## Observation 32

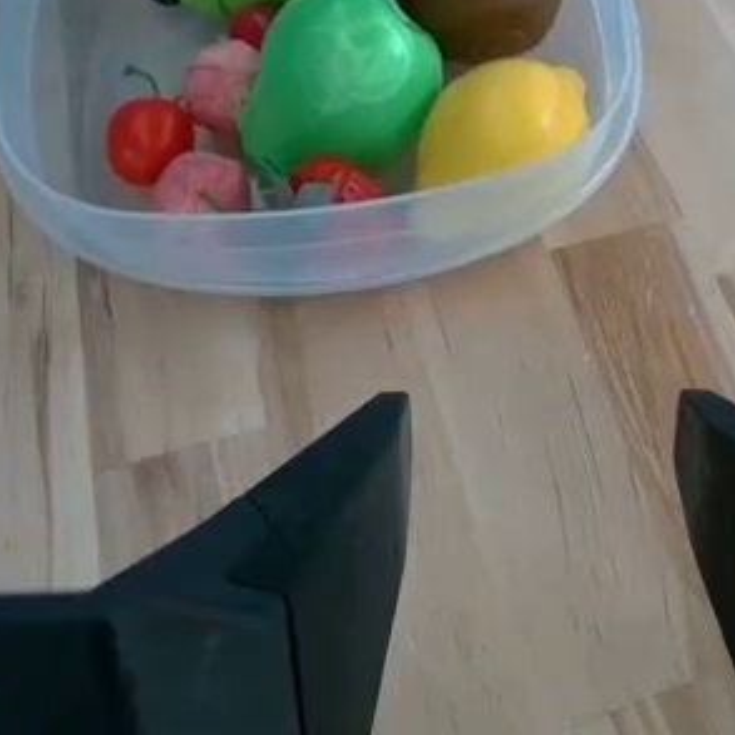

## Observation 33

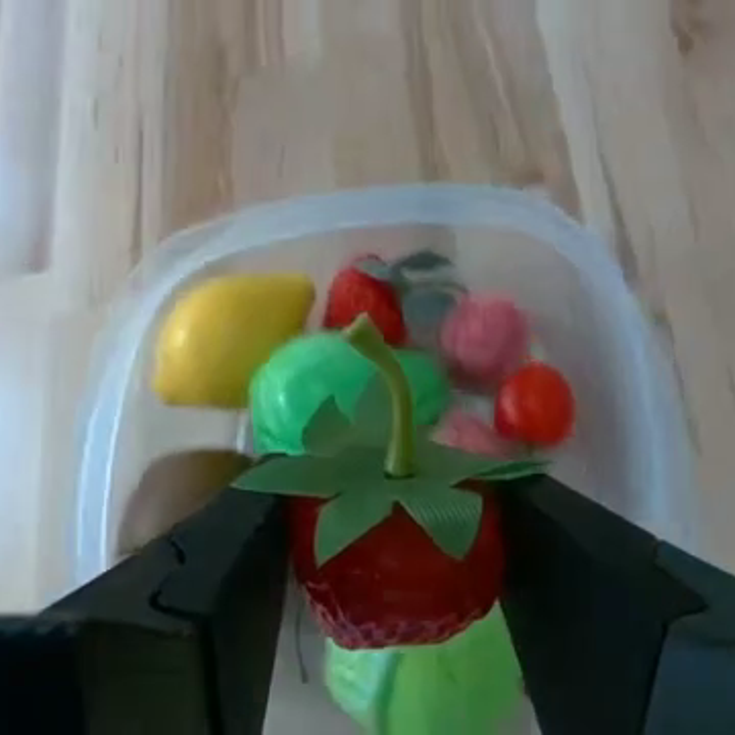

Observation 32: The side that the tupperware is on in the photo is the left.
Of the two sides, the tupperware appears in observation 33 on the right.
